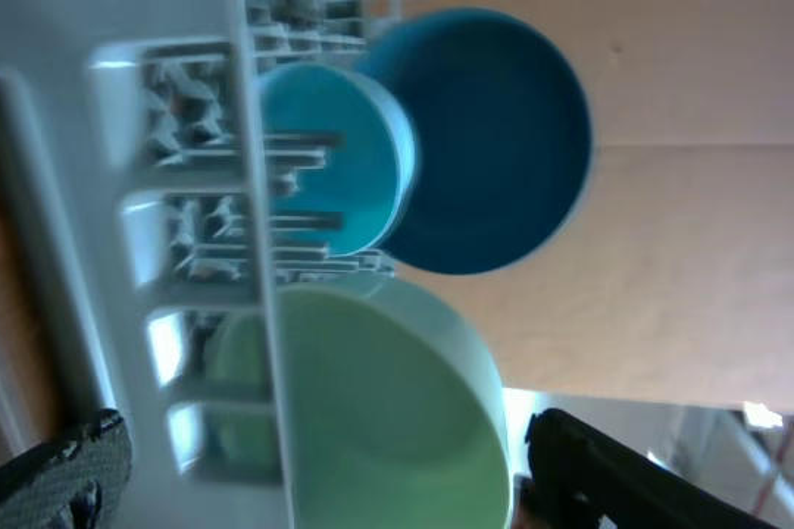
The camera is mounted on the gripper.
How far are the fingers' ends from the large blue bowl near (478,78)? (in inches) Roughly 13.6 in.
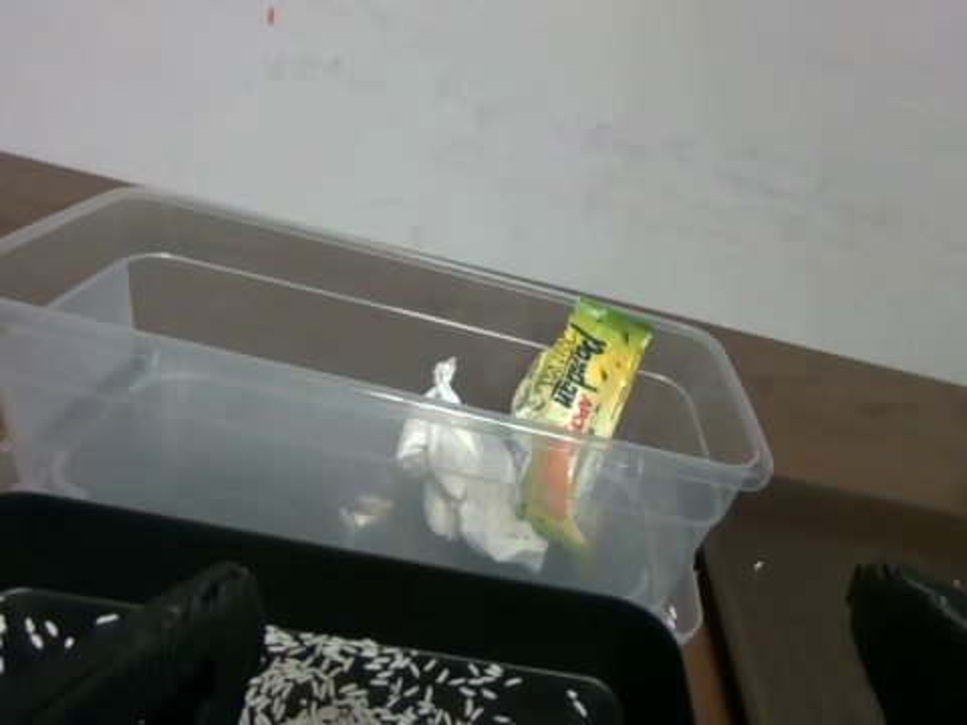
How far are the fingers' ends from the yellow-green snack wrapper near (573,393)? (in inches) Roughly 9.8 in.
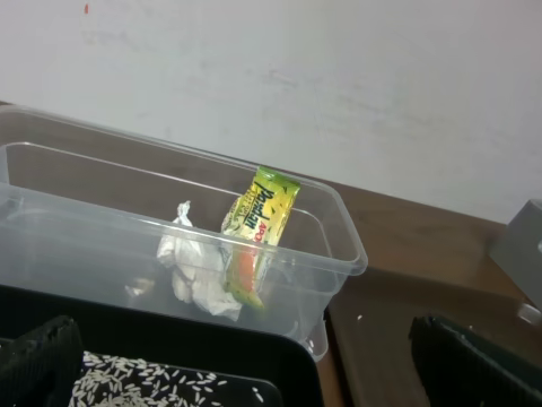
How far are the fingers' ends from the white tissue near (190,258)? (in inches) Roughly 6.2 in.
